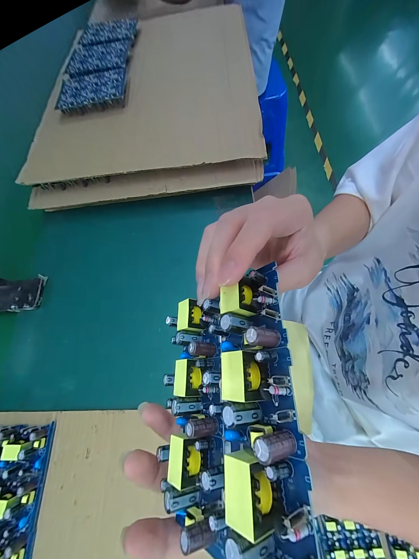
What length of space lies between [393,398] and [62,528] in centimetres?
37.7

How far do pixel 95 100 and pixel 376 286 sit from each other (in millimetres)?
574

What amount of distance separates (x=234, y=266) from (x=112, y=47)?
0.621 metres

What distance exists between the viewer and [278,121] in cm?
92.9

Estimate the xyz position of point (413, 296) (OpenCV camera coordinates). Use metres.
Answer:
(0.241, 0.020, 0.248)

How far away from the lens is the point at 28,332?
30.8 centimetres

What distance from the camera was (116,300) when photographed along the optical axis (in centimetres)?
31.9

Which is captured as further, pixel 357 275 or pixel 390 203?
pixel 357 275

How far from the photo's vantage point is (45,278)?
0.338m

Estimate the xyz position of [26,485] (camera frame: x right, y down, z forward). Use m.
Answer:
(-0.200, 0.225, 0.230)

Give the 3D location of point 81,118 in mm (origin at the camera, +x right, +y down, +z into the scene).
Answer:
(-241, -303, 397)

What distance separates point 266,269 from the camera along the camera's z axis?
0.407 feet

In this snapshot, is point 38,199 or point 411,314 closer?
point 411,314

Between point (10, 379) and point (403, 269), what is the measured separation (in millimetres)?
541

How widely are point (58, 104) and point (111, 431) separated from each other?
1.803 ft

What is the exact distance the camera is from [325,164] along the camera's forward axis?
1219 millimetres

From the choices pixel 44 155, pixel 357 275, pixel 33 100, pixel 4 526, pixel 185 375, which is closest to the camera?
pixel 185 375

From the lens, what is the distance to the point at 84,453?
0.246 meters

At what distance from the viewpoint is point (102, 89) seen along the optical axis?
39.6 cm

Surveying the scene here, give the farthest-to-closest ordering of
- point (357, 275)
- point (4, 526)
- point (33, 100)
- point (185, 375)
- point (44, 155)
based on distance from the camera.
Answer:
point (33, 100)
point (44, 155)
point (357, 275)
point (4, 526)
point (185, 375)

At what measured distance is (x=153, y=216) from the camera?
363 mm

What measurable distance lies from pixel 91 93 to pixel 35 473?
0.588 m
